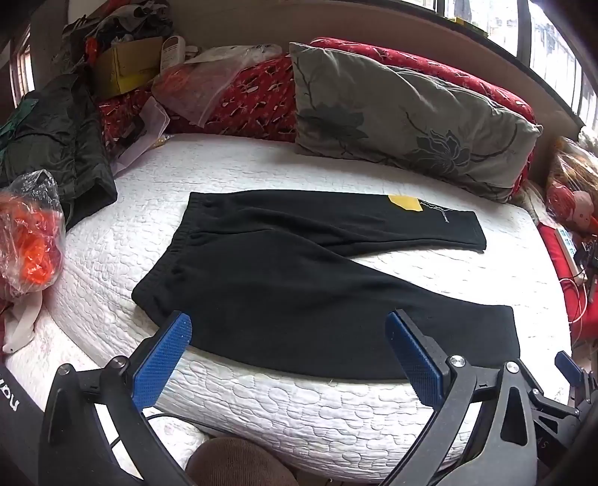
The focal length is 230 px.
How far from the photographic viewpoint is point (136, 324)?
0.806 ft

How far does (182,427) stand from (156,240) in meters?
0.27

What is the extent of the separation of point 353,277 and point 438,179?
0.41 meters

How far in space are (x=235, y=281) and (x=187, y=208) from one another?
16.3cm

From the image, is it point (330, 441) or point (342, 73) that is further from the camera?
point (342, 73)

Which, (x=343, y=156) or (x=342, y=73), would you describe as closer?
(x=342, y=73)

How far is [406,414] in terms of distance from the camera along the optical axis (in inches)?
7.11

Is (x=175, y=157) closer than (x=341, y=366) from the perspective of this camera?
No

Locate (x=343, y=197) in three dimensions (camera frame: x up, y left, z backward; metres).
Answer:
(0.080, -0.093, -0.373)

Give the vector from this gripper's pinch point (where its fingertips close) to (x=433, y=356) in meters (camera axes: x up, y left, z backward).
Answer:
(-0.007, -0.055, 0.064)

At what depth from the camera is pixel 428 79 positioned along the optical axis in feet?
1.08

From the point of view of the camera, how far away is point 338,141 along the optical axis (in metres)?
0.49

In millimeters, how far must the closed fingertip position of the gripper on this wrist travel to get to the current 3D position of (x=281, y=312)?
118

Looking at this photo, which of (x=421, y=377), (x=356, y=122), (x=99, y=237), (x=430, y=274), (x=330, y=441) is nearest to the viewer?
(x=421, y=377)

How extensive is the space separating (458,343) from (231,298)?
11.38 inches

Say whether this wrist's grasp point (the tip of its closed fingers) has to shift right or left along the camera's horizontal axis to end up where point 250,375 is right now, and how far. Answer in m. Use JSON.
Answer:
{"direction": "left", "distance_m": 0.040}

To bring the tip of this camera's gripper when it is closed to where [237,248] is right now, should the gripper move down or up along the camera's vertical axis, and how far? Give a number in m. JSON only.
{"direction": "up", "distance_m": 0.031}

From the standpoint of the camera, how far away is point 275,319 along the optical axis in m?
0.24

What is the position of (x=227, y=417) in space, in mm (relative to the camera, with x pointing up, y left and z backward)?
(-193, 68, -199)

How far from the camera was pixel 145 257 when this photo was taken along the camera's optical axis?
0.29 m

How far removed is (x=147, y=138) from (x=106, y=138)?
0.851ft

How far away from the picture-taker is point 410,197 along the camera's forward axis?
0.38 meters

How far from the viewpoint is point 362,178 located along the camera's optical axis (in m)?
0.44

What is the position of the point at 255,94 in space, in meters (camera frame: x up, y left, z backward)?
(0.418, 0.091, -0.536)

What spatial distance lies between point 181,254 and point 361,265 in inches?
9.18

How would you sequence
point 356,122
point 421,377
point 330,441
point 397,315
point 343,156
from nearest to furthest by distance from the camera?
1. point 421,377
2. point 397,315
3. point 330,441
4. point 356,122
5. point 343,156

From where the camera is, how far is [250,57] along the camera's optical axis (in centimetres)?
52.3
